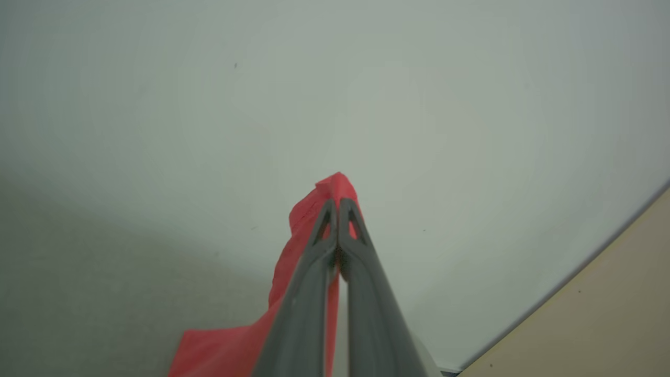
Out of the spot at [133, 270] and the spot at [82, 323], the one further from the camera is the spot at [133, 270].
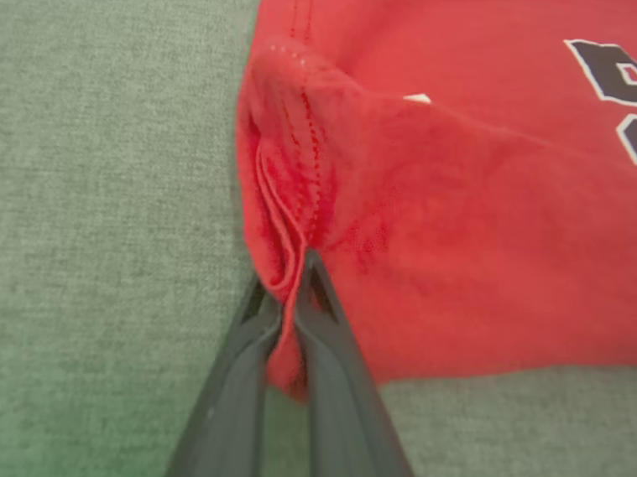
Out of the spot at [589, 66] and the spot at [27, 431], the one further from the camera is the spot at [589, 66].
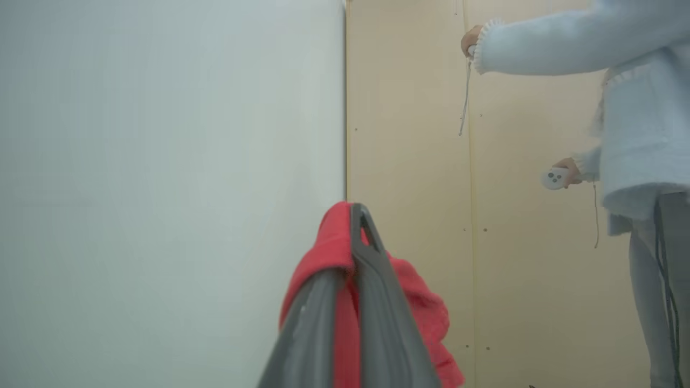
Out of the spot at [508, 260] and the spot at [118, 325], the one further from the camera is the spot at [508, 260].
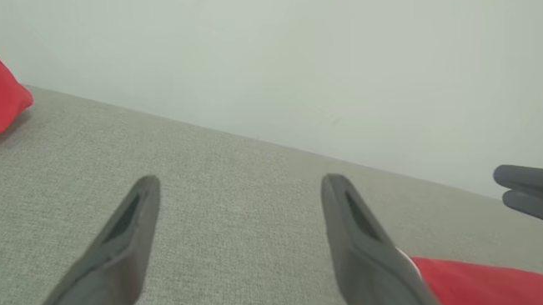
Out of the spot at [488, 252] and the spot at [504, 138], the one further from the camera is the spot at [504, 138].
